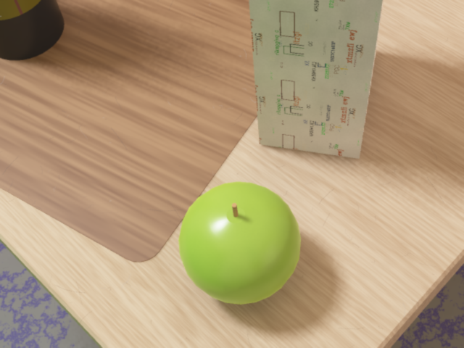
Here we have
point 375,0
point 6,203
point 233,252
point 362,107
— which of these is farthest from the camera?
point 6,203

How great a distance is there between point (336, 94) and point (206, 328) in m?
0.15

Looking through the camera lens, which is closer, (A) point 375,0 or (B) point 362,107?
(A) point 375,0

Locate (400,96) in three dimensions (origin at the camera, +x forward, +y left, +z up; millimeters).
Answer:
(450, -111, 51)

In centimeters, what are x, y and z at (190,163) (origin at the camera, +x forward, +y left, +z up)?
(43.4, 2.6, 0.7)

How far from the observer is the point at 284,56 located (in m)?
0.36

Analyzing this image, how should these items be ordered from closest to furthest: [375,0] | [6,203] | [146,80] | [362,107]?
[375,0], [362,107], [6,203], [146,80]

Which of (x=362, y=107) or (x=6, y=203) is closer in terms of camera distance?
(x=362, y=107)

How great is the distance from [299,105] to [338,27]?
0.225ft

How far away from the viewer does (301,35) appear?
1.132ft

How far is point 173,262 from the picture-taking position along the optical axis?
399mm

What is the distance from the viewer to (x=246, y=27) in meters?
0.49

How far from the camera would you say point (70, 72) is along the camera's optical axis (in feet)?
1.58

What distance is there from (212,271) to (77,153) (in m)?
0.15

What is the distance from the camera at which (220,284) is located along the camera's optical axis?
34.4 centimetres

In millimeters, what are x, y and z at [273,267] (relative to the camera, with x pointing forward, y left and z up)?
(343, -21, -47)

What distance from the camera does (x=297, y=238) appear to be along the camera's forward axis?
35.7 centimetres

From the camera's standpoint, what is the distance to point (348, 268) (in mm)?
388

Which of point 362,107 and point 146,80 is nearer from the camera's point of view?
point 362,107

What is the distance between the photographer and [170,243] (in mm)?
406

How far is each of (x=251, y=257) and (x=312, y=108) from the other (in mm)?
103

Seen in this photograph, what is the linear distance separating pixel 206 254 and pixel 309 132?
0.374 feet

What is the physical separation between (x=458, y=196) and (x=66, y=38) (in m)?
0.29
